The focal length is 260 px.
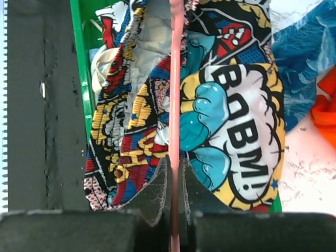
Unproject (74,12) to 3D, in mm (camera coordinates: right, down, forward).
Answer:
(-132, -160, 364)

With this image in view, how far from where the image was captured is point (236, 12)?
30.5 cm

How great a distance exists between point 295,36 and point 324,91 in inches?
7.46

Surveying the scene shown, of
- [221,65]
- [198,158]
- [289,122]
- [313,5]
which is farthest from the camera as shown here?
[313,5]

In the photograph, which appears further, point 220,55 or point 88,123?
point 88,123

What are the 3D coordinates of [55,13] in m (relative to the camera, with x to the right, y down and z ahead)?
(-0.183, -0.182, 0.421)

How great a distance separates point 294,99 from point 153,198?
14.78 inches

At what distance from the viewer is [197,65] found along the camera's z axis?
0.989 ft

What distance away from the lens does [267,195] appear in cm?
31.8

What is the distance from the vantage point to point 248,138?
304 mm

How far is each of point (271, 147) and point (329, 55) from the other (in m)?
0.126

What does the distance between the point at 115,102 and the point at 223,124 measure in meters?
0.131

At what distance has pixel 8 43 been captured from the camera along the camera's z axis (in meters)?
0.407

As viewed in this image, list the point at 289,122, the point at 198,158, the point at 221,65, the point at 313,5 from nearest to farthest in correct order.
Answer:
the point at 221,65 → the point at 198,158 → the point at 289,122 → the point at 313,5

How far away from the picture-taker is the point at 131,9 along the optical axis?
11.97 inches

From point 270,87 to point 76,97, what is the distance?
0.942ft

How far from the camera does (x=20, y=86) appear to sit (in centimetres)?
39.7

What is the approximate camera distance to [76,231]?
0.034 metres

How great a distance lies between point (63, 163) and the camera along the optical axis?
1.268 feet

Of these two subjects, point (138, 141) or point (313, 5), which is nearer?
point (138, 141)

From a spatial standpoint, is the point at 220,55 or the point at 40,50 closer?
the point at 220,55

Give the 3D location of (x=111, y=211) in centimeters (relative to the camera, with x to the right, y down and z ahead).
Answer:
(-0.8, 1.2, 3.6)

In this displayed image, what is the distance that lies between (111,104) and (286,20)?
0.371 metres
